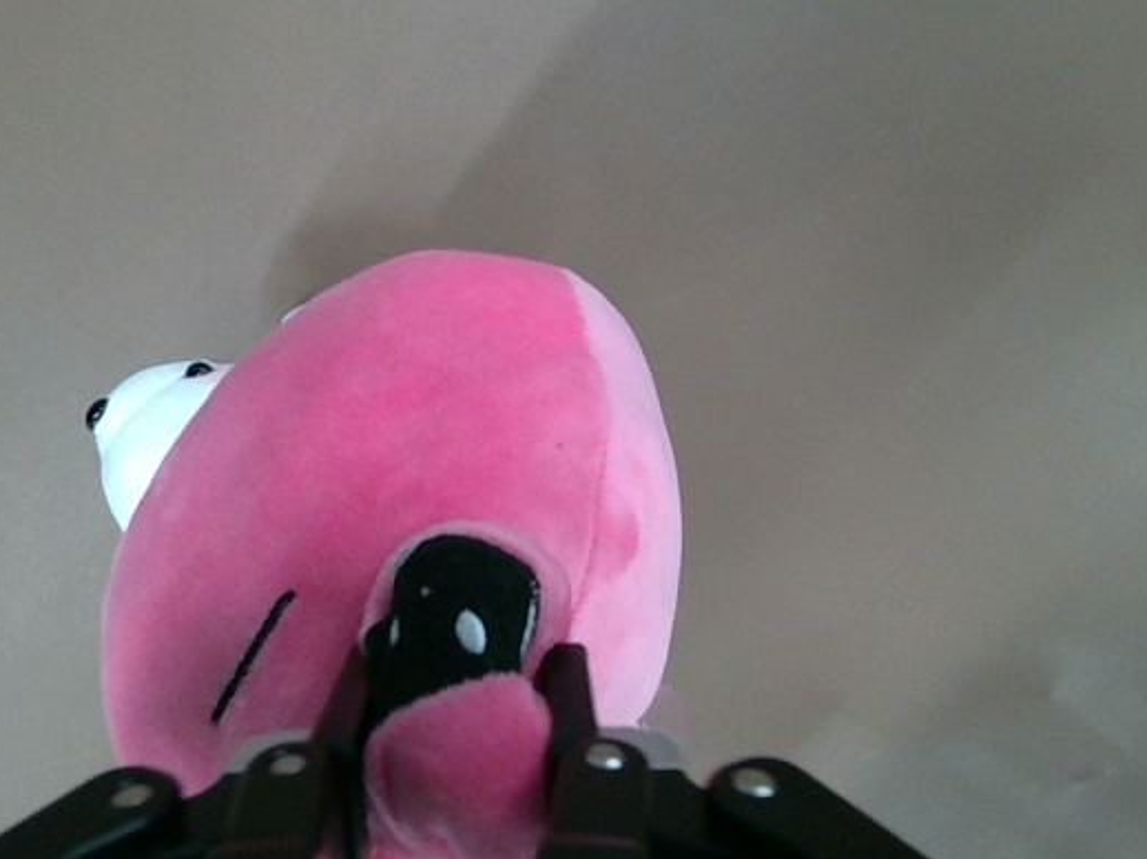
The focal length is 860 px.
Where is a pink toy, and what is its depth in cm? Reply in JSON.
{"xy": [426, 481], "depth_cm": 16.8}
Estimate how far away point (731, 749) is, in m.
0.590
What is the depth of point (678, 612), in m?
0.550
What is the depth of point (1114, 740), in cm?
60.1
